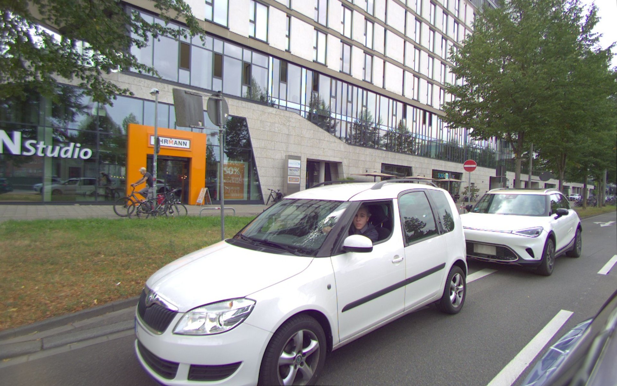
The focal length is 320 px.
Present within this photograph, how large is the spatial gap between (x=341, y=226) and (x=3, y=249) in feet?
21.1

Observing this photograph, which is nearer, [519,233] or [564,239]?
[519,233]

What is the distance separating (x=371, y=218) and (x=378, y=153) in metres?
27.2

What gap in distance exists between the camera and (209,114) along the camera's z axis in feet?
19.4

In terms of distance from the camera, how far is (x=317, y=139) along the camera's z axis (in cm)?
2482

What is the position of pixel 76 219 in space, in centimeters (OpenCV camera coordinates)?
(-678, 86, 949)

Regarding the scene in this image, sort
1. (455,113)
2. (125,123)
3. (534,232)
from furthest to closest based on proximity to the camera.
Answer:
1. (455,113)
2. (125,123)
3. (534,232)

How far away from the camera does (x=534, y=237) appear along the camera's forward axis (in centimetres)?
574

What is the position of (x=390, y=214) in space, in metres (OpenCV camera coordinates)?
(0.94, 0.26, 3.50)

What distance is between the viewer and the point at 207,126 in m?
5.68

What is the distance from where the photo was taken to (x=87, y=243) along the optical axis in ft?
21.9

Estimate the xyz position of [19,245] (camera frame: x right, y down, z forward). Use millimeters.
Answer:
(-5717, 1079, 6393)

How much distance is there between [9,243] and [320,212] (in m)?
6.61

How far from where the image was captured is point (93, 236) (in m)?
7.49

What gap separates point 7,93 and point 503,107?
17.1 meters

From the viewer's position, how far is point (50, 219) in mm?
9422

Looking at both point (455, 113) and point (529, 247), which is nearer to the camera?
point (529, 247)

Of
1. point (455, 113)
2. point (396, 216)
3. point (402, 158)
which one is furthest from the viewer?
point (402, 158)

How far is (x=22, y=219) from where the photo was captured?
395 inches

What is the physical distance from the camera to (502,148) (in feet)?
185

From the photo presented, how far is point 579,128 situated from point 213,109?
1724cm

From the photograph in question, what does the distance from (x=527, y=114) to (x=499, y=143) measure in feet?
162
